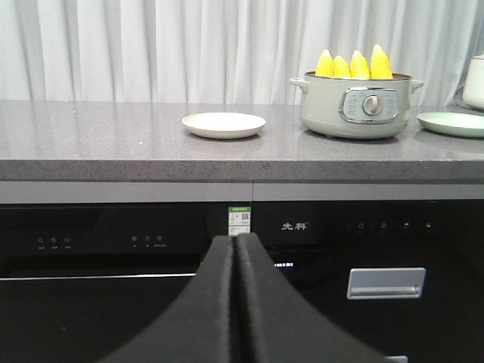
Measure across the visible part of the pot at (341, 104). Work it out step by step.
Actual size ~ 22.6 cm
Edge pixels: (301, 104), (409, 106)
Size in the image = sqrt((409 - 301)**2 + (106 - 104)**2) = 108 px
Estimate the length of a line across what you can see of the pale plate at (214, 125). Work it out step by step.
Actual size ~ 18.4 cm
Edge pixels: (184, 125), (263, 125)
Size in the image = 263 - 184 = 79 px
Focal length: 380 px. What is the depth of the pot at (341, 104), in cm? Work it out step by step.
Distance = focal length * actual size / size in the image = 380 * 22.6 / 108 = 79.5 cm
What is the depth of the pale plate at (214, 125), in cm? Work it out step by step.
Distance = focal length * actual size / size in the image = 380 * 18.4 / 79 = 88.5 cm
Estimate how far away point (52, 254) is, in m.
0.750
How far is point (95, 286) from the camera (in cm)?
77.3
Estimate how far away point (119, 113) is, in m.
1.077
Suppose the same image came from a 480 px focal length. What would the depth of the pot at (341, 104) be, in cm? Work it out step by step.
Distance = focal length * actual size / size in the image = 480 * 22.6 / 108 = 100.4 cm
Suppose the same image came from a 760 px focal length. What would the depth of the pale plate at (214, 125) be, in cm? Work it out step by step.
Distance = focal length * actual size / size in the image = 760 * 18.4 / 79 = 177.0 cm
